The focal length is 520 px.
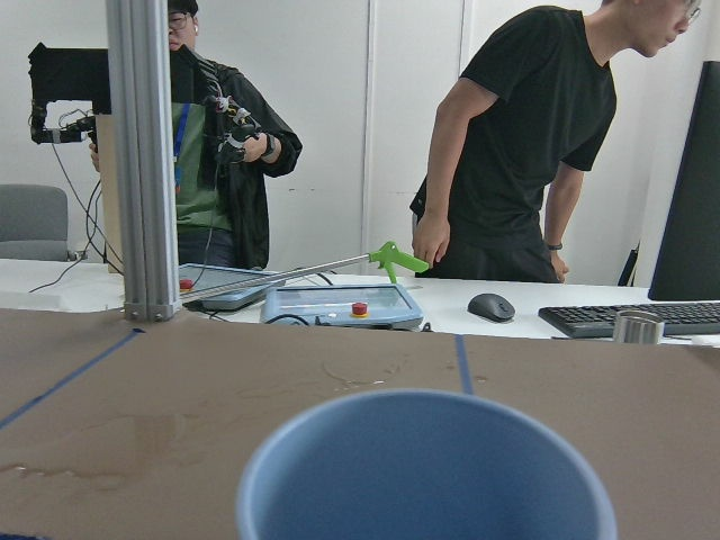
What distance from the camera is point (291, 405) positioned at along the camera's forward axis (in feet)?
1.563

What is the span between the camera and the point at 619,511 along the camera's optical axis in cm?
34.6

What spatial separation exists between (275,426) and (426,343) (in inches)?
9.94

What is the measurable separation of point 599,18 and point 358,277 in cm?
80.4

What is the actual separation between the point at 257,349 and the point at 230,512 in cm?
28.0

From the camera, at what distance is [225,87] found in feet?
5.352

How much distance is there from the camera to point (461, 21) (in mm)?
2360

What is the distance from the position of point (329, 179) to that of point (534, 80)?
1.464 metres

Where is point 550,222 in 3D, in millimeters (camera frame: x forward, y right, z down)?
(1512, 550, -134)

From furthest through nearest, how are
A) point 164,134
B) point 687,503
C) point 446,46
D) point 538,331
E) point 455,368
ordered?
point 446,46, point 538,331, point 164,134, point 455,368, point 687,503

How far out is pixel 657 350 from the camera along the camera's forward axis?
62.8 cm

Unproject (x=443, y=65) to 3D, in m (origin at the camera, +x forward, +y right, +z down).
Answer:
(2.402, 0.380, -0.935)

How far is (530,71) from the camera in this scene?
1158 mm

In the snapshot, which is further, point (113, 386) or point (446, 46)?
point (446, 46)

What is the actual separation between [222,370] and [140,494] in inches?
7.88

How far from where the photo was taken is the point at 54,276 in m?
1.280

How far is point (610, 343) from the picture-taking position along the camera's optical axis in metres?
0.646

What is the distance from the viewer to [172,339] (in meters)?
0.627

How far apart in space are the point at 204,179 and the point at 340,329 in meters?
1.111

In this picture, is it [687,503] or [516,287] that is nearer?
[687,503]

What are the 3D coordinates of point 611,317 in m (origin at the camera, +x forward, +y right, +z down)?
(1.012, 0.486, 0.097)

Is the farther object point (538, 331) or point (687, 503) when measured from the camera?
point (538, 331)

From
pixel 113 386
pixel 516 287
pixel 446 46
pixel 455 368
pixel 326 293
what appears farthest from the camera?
pixel 446 46
